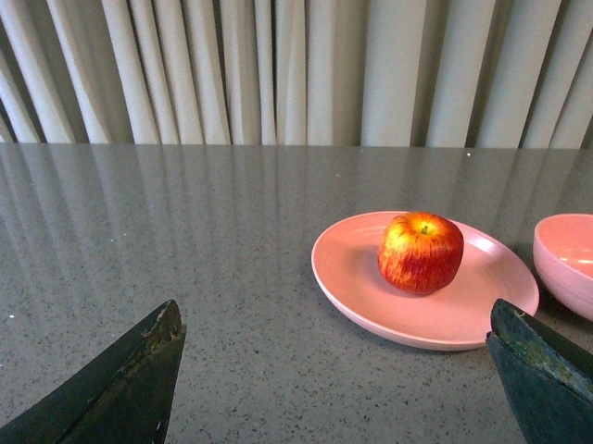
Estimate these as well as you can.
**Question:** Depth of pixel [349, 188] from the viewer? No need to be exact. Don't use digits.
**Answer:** Twenty-two inches.

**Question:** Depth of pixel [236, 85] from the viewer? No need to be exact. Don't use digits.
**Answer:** Twenty-six inches.

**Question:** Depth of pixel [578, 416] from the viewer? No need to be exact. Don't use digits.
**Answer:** Three inches.

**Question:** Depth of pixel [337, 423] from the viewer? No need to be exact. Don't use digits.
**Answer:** Nine inches.

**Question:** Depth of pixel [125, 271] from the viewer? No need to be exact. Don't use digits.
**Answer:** Fourteen inches.

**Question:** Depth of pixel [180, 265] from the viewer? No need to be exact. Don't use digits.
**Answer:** Fifteen inches.

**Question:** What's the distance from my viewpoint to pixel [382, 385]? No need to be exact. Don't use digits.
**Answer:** Ten inches.

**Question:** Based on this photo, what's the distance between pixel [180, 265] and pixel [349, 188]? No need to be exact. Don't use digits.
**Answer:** Eleven inches.

